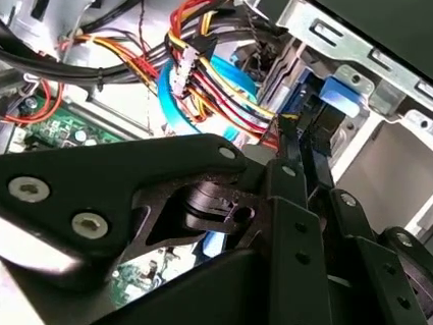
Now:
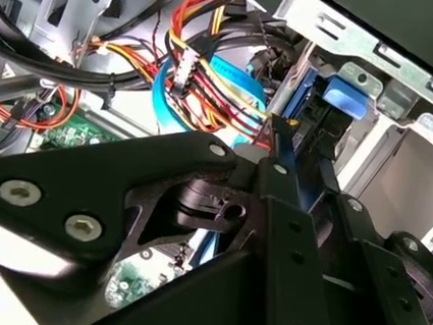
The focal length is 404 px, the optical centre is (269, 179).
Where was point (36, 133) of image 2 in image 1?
[18, 127]
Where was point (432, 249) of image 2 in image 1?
[417, 232]
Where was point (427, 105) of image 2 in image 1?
[413, 103]
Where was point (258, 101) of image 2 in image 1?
[249, 94]
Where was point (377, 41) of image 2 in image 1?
[371, 47]
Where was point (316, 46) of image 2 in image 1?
[310, 47]
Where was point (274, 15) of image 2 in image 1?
[276, 23]
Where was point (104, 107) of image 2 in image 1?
[88, 99]
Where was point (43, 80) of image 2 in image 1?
[27, 75]
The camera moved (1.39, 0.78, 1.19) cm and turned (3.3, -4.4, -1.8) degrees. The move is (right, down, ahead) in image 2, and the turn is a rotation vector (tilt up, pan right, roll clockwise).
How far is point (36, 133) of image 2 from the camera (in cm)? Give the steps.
Match in image 1: (18, 127)
Lens distortion: small
Corrected for the turn = (18, 127) rotated by (-3.3, 4.4, 1.8) degrees = (62, 145)
Parallax in x = 62 − 36 = 26 px
Pixels from centre = 62 − 269 = -207 px
Depth = (focal length × move right − pixels from centre × move ahead) / parallax = (404 × 1.39 − (-207) × 1.19) / 26 = (561.56 − (-246.33)) / 26 = 807.89 / 26 = 31.1 cm
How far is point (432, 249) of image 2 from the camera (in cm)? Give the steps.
Match in image 1: (417, 232)
Lens distortion: small
Corrected for the turn = (417, 232) rotated by (-3.3, 4.4, 1.8) degrees = (453, 263)
Parallax in x = 453 − 432 = 21 px
Pixels from centre = 453 − 269 = 184 px
Depth = (focal length × move right − pixels from centre × move ahead) / parallax = (404 × 1.39 − 184 × 1.19) / 21 = (561.56 − 218.96) / 21 = 342.6 / 21 = 16.3 cm
